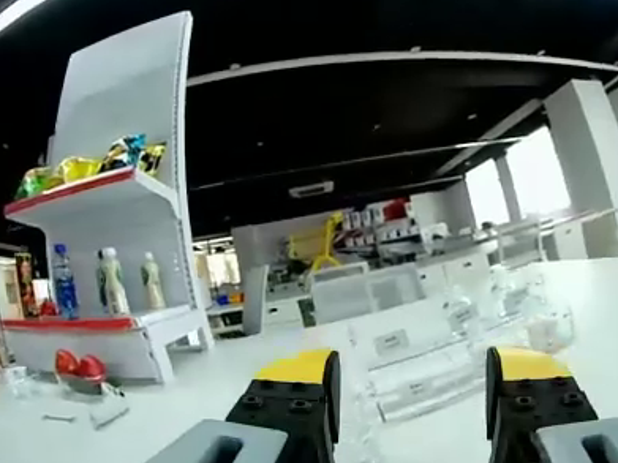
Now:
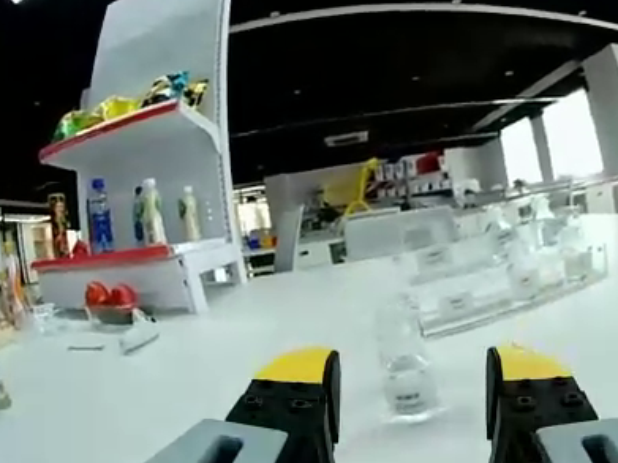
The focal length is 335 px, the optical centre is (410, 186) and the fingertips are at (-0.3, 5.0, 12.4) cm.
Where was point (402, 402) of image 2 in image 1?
out of view
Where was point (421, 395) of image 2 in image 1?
out of view
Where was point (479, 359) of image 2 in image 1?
[440, 446]
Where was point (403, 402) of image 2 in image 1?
out of view
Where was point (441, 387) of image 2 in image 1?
out of view
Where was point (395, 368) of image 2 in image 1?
out of view
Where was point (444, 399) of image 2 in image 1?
out of view
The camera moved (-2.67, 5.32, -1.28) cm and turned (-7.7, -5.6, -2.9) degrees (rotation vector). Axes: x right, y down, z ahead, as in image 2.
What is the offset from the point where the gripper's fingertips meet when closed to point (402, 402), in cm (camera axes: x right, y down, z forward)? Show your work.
In image 1: out of view, so can't triangulate
Depth: about 22.3 cm
Right of the camera: about -0.6 cm
Down from the camera: about 16.9 cm
Offset = (right, down, depth) - fingertips = (-0.6, 16.9, 22.3) - (-0.3, 5.0, 12.4) = (-0.3, 11.9, 9.9) cm
Between the fingers? no
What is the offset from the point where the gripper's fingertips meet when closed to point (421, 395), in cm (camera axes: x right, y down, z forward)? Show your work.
In image 1: out of view, so can't triangulate
Depth: about 22.5 cm
Right of the camera: about 0.8 cm
Down from the camera: about 16.3 cm
Offset = (right, down, depth) - fingertips = (0.8, 16.3, 22.5) - (-0.3, 5.0, 12.4) = (1.1, 11.3, 10.1) cm
Between the fingers? no
